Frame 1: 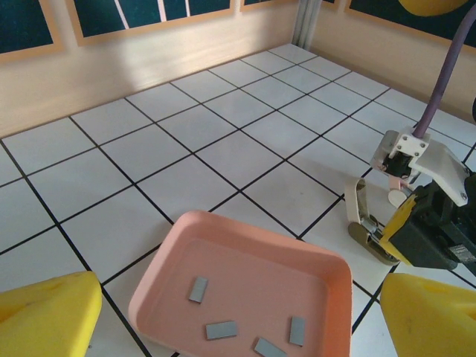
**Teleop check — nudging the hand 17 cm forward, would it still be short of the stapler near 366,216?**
yes

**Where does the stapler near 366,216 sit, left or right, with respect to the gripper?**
right

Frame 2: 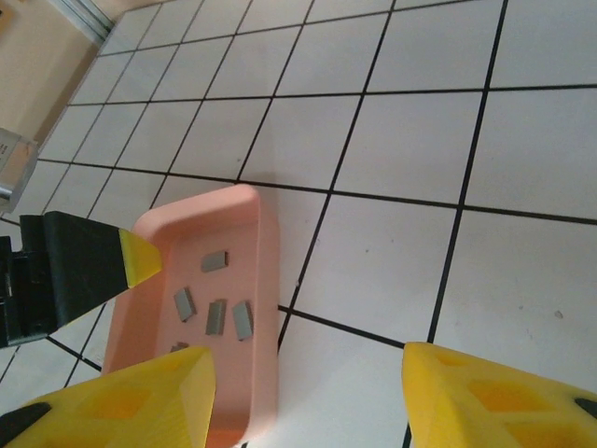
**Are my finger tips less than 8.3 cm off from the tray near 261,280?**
no

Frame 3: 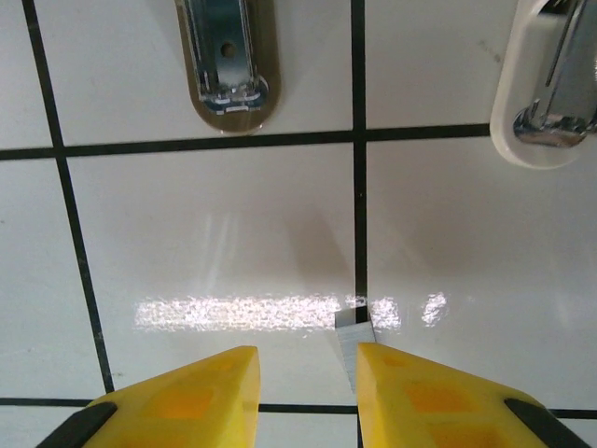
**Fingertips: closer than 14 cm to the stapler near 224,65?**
yes

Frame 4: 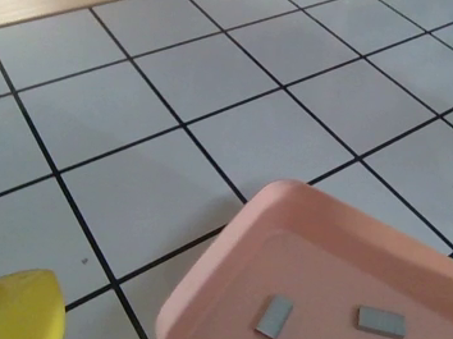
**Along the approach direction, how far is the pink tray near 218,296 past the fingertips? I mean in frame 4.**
~15.0 cm

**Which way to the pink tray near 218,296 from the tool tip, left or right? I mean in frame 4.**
left

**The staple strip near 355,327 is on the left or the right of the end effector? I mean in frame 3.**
right

